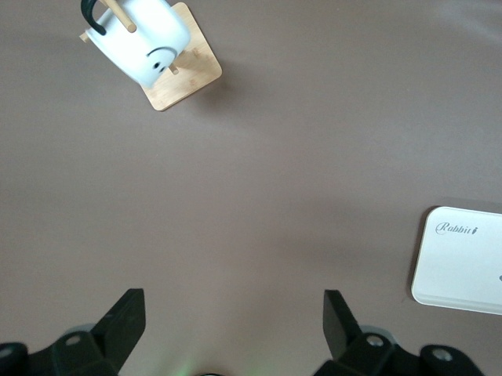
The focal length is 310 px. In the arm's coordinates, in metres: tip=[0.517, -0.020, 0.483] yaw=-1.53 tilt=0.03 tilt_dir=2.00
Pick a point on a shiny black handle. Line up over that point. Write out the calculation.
Shiny black handle: pixel (96, 27)
Where the gripper would land: (255, 198)
Offset right in the image ≈ -0.153 m
Offset up in the image ≈ 0.219 m
Image right, in the arm's axes = (cos(yaw), sin(yaw)) = (cos(-1.53), sin(-1.53)) = (0.041, -0.999)
Image up, in the arm's axes = (-sin(yaw), cos(yaw)) = (0.999, 0.041)
Move = offset right × image right + offset up × image up = -0.153 × (0.041, -0.999) + 0.219 × (0.999, 0.041) = (0.213, 0.162) m
Goal = tip + move = (0.517, -0.020) + (0.213, 0.162) = (0.730, 0.142) m
Length of the move = √(0.213² + 0.162²) = 0.268 m
Already lined up (within 0.02 m)? 0.268 ≥ 0.02, so no
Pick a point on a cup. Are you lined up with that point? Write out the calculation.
Cup: pixel (143, 52)
Where the gripper would land: (255, 198)
Offset right in the image ≈ -0.113 m
Offset up in the image ≈ 0.200 m
Image right, in the arm's axes = (cos(yaw), sin(yaw)) = (cos(-1.53), sin(-1.53)) = (0.041, -0.999)
Image up, in the arm's axes = (-sin(yaw), cos(yaw)) = (0.999, 0.041)
Move = offset right × image right + offset up × image up = -0.113 × (0.041, -0.999) + 0.200 × (0.999, 0.041) = (0.195, 0.121) m
Goal = tip + move = (0.517, -0.020) + (0.195, 0.121) = (0.712, 0.101) m
Length of the move = √(0.195² + 0.121²) = 0.229 m
Lined up (within 0.02 m)? 0.229 ≥ 0.02, so no
